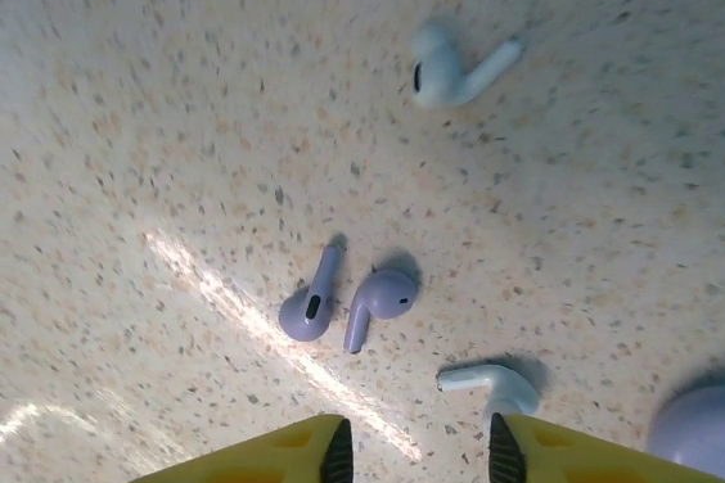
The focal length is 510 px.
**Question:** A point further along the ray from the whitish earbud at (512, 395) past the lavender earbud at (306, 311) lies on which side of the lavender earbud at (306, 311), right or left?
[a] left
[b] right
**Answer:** [a] left

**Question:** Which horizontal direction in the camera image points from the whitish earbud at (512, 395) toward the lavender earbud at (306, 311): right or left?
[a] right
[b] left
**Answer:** [b] left

